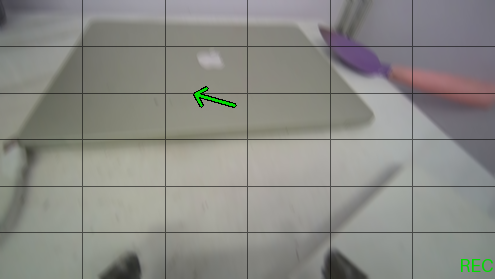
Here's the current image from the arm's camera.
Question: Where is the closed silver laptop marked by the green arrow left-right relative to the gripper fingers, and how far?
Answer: My estimate is 3.5cm to the left.

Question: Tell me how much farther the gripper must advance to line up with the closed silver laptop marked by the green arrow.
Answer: The closed silver laptop marked by the green arrow is 13.5cm ahead.

